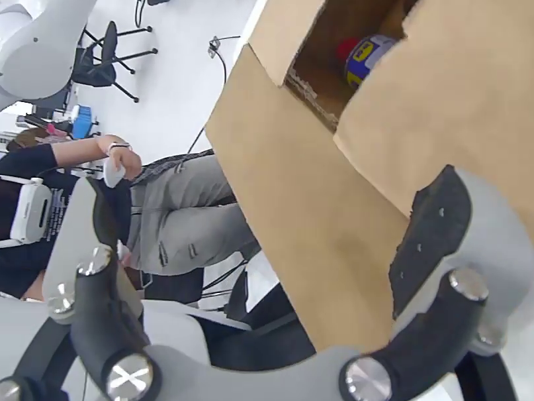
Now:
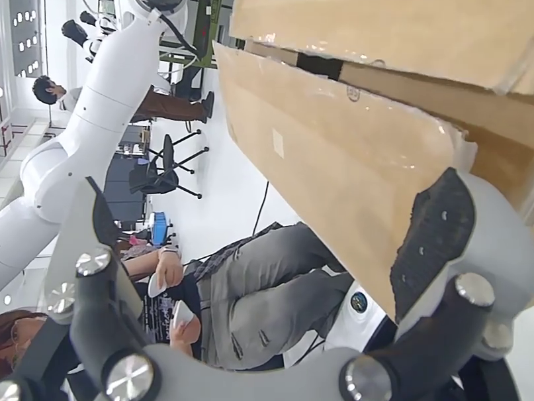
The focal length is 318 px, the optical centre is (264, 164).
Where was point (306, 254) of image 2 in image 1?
hidden
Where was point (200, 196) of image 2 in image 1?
[137, 100]
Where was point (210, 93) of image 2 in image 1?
out of view
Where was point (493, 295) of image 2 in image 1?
on the gripper
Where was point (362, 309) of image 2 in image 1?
hidden
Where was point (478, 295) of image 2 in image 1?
on the gripper
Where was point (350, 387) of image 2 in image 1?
on the gripper
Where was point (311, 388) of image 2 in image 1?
on the gripper
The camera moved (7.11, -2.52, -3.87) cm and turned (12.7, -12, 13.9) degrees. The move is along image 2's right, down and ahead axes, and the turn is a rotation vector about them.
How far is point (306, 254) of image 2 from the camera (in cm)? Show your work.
Match in image 1: hidden, so can't triangulate
Depth by eye ~ 93.1 cm
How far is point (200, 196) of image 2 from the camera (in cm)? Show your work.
Match in image 1: (137, 100)
Lens distortion: small
Corrected for the turn = (137, 100) rotated by (-12.7, 12, -13.9) degrees = (207, 195)
Shift in x = 207 - 200 = 7 px, too small to triangulate
Depth by eye ~ 362.1 cm
